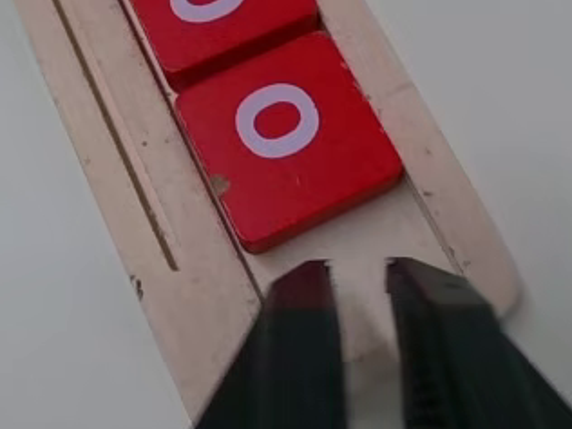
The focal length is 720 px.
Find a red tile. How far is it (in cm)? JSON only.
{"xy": [290, 143], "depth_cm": 12.3}
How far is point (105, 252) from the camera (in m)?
0.128
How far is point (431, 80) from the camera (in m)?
0.135
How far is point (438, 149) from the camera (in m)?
0.126
